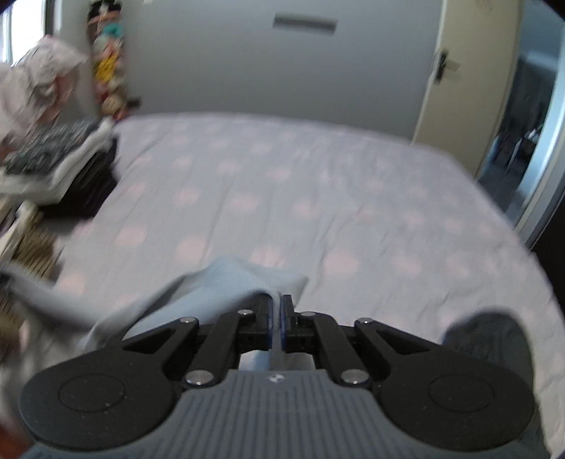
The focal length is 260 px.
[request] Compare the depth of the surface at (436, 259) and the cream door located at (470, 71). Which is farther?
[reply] cream door located at (470, 71)
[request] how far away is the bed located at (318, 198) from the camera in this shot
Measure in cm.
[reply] 66.4
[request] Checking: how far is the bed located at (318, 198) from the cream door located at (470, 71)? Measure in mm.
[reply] 1798
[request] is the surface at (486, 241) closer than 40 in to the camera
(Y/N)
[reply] Y
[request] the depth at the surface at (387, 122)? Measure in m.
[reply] 1.696
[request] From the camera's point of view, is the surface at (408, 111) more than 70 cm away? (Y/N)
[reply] Y
